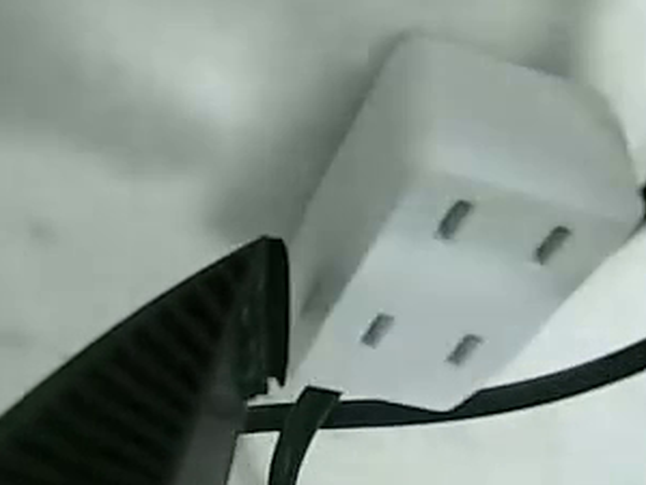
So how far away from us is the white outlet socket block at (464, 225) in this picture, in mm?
109 millimeters
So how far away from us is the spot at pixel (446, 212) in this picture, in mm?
107 millimeters
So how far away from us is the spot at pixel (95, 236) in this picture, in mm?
145 millimeters
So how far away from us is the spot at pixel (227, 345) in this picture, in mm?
110 millimeters
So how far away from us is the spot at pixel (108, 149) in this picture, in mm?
130 millimeters
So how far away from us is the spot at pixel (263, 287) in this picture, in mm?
123 millimeters
